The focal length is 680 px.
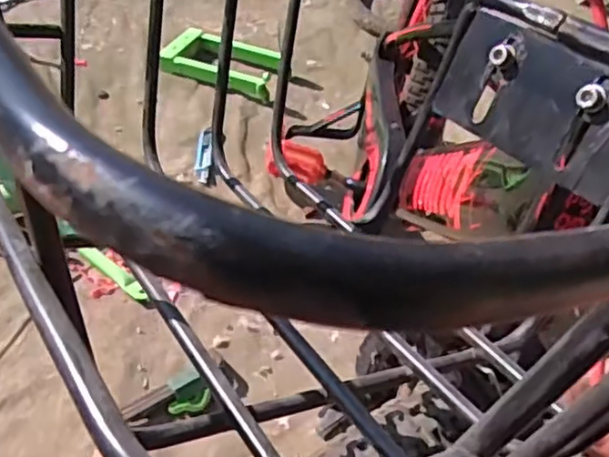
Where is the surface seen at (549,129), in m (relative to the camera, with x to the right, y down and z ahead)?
(0.096, -0.039, 0.273)

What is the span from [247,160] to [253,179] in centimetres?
4.4

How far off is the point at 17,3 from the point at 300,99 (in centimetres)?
69.1

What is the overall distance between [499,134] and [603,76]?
0.150 feet

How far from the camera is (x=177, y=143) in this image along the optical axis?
4.195 ft

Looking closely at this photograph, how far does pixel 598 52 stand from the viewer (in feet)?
0.845

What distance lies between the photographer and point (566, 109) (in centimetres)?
26.8

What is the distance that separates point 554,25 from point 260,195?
93.8 centimetres

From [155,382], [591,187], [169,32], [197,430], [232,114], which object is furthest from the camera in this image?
[169,32]

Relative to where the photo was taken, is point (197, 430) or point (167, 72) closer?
point (197, 430)

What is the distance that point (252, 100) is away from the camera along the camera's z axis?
4.463 ft

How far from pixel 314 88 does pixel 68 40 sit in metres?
1.189

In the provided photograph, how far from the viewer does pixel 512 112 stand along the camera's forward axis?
284 mm

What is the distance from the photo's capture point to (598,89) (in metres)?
0.257

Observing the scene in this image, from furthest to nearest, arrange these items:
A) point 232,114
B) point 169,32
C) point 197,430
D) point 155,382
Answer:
point 169,32, point 232,114, point 155,382, point 197,430

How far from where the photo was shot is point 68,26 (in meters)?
0.270

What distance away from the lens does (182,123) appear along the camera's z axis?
4.225ft

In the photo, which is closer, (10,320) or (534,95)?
(534,95)

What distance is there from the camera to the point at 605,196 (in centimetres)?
25.6

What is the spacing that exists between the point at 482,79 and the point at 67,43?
0.572ft

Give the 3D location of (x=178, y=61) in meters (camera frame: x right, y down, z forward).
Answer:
(-0.260, -0.345, 1.387)

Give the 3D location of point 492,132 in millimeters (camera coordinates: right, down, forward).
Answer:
(79, -40, 290)
